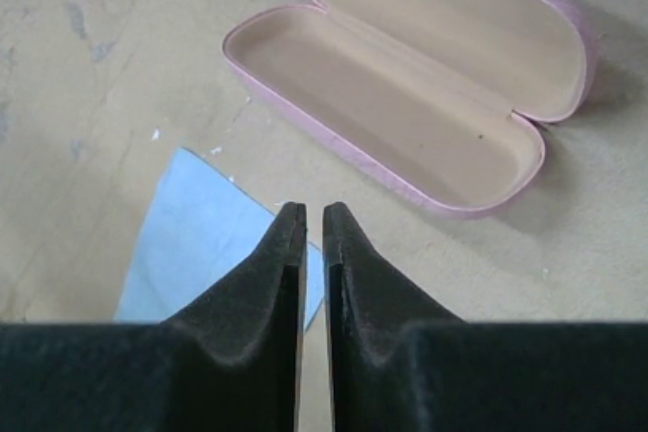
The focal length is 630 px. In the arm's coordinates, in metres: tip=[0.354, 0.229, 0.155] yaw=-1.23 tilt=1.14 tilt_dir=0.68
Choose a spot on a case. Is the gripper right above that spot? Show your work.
Case: at (412, 77)
Going straight down, the gripper lands at: (480, 220)
Gap right in the picture ~ -0.042 m
Gap up in the picture ~ 0.067 m
Picture right, in the arm's axes = (cos(yaw), sin(yaw)) = (cos(-1.23), sin(-1.23)) = (0.334, -0.942)
Picture up, in the arm's axes = (-sin(yaw), cos(yaw)) = (0.942, 0.334)
Move = gap right * picture right + gap up * picture up = -0.042 * (0.334, -0.942) + 0.067 * (0.942, 0.334) = (0.049, 0.062) m
Goal = tip + move = (0.354, 0.229) + (0.049, 0.062) = (0.403, 0.291) m
Distance to move = sqrt(0.049**2 + 0.062**2) = 0.079 m
Lined up (within 0.02 m)? 0.079 >= 0.02, so no
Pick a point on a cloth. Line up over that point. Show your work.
Cloth: at (189, 237)
Going straight down, the gripper lands at: (480, 220)
Gap right in the picture ~ -0.193 m
Gap up in the picture ~ -0.007 m
Picture right, in the arm's axes = (cos(yaw), sin(yaw)) = (cos(-1.23), sin(-1.23)) = (0.334, -0.942)
Picture up, in the arm's axes = (-sin(yaw), cos(yaw)) = (0.942, 0.334)
Move = gap right * picture right + gap up * picture up = -0.193 * (0.334, -0.942) + (-0.007) * (0.942, 0.334) = (-0.071, 0.179) m
Goal = tip + move = (0.354, 0.229) + (-0.071, 0.179) = (0.283, 0.408) m
Distance to move = sqrt((-0.071)**2 + 0.179**2) = 0.193 m
Already lined up (within 0.02 m)? 0.193 >= 0.02, so no
